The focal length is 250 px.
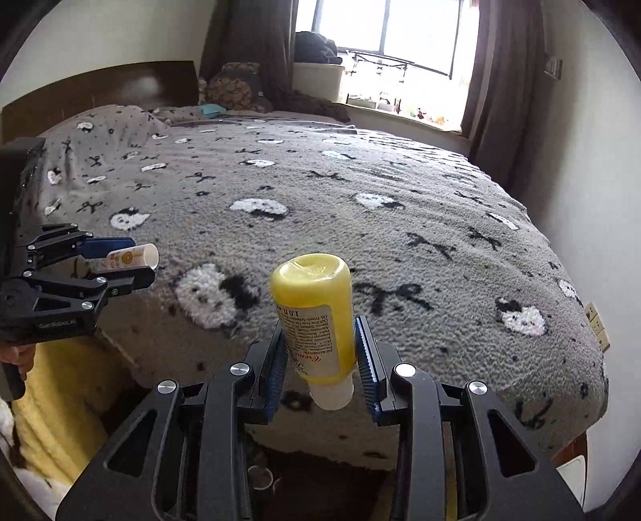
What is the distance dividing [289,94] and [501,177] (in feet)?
5.374

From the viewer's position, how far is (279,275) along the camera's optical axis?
9.0 cm

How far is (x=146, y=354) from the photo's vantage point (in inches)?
8.62

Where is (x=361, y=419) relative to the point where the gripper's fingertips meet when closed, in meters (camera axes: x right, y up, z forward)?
(0.035, -0.099, 0.054)

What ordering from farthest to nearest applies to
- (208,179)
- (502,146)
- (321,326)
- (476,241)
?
(502,146) → (208,179) → (476,241) → (321,326)

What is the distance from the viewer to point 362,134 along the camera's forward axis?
110.6cm

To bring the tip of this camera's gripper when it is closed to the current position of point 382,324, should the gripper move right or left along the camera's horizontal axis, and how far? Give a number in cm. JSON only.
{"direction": "right", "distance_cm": 5.7}

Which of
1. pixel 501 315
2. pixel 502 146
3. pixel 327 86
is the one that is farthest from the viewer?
pixel 327 86

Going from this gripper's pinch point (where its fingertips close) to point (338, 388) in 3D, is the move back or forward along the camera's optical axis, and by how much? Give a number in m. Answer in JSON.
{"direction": "back", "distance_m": 0.024}

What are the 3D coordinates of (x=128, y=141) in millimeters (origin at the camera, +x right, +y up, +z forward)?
(-807, 516, 710)

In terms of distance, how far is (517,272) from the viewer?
315mm

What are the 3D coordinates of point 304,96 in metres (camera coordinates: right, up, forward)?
(-0.109, 1.220, 1.504)

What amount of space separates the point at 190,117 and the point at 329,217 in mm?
1280

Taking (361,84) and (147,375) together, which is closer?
(147,375)

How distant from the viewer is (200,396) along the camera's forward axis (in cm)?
6.4

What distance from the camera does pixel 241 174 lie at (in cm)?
49.3

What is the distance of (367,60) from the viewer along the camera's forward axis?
1.439 meters

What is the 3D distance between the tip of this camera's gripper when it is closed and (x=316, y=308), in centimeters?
4.8

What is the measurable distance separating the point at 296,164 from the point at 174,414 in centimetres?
58.3

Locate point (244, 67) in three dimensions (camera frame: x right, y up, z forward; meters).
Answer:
(-0.564, 1.477, 1.367)

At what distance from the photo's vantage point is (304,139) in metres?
0.793

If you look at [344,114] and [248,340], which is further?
[344,114]

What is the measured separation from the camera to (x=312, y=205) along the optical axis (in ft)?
1.312

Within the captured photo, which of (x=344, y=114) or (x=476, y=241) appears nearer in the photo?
(x=476, y=241)

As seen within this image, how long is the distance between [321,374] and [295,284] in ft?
0.141

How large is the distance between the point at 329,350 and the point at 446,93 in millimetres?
2616

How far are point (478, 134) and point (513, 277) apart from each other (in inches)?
62.08
